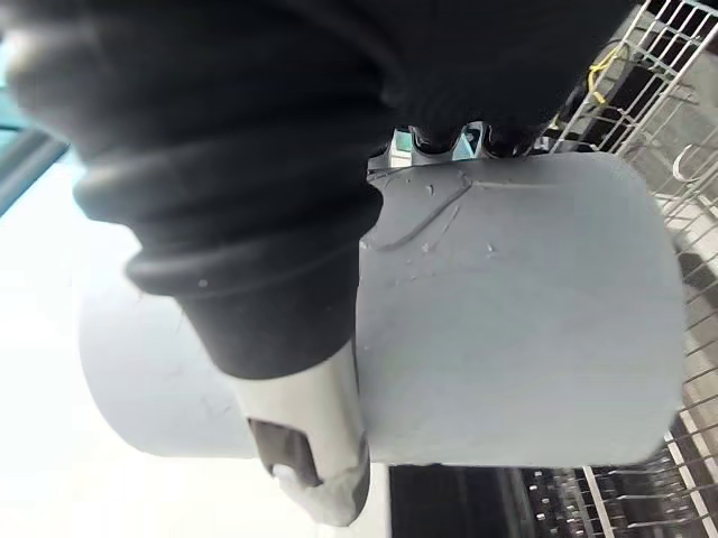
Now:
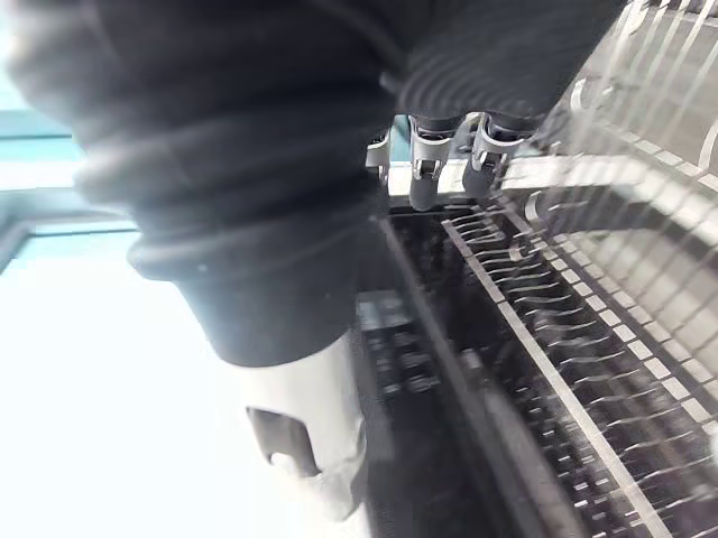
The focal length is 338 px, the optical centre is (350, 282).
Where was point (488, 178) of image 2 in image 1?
moved
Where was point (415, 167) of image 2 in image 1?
moved
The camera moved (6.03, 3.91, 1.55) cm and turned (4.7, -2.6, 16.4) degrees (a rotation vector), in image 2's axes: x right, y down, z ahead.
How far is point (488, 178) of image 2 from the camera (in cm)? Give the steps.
In image 1: it moved, so can't triangulate
Estimated depth ≈ 17.8 cm
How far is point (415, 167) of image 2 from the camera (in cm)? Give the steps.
In image 1: it moved, so can't triangulate
Estimated depth ≈ 18.8 cm
